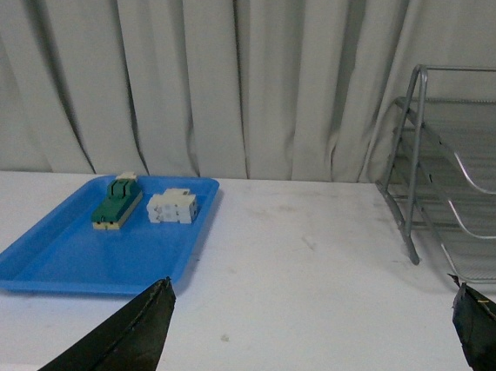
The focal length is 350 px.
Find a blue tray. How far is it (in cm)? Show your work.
Position in the image: (52, 269)
Endpoints: (25, 234), (198, 237)
Apparent size = √((198 - 25)² + (237 - 234)²) = 173 px
Real size ≈ 26.4 cm
Depth = focal length × real size / apparent size = 350 × 26.4 / 173 = 53.4 cm
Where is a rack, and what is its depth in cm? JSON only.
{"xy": [417, 162], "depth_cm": 53.0}
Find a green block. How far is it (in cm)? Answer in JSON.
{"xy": [116, 205], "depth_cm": 60.5}
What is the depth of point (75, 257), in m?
0.526
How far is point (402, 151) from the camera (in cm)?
67.8
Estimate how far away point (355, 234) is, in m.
0.591
